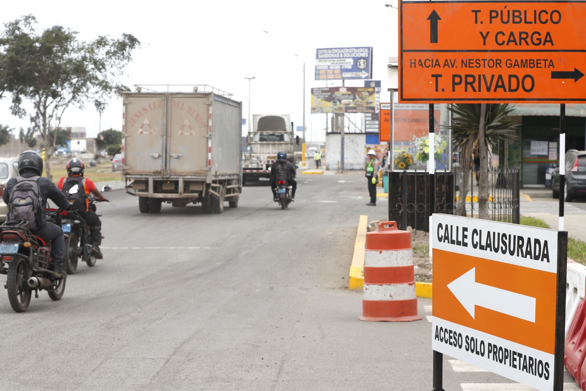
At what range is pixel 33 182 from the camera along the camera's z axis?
28.9 ft

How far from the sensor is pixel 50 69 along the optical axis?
3275cm

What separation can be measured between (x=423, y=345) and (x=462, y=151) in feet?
26.3

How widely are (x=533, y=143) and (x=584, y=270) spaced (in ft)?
87.4

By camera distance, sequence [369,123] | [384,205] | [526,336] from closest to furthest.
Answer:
[526,336] < [384,205] < [369,123]

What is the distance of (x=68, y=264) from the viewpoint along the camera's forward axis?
37.3 feet

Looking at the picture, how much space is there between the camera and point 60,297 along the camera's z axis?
938cm

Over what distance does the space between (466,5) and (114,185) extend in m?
27.4

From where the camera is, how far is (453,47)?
28.9 ft

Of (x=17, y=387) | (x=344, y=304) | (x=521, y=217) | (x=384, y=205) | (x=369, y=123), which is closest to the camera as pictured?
(x=17, y=387)

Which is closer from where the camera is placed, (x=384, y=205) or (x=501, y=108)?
(x=501, y=108)

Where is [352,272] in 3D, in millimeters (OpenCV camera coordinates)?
(847, 1103, 10767)

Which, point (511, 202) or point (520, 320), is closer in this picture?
point (520, 320)

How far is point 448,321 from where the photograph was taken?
4561 millimetres

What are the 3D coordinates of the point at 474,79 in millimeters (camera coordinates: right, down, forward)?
(2096, -1337, 8668)

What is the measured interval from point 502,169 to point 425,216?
294 centimetres

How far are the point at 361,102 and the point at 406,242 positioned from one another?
6233cm

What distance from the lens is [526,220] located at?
1624 cm

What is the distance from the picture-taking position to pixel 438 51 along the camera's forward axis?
29.0 ft

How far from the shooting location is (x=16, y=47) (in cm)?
3168

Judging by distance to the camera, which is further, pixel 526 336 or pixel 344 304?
pixel 344 304

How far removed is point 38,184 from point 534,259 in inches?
258

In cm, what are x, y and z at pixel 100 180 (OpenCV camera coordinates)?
(-990, -79, 3884)
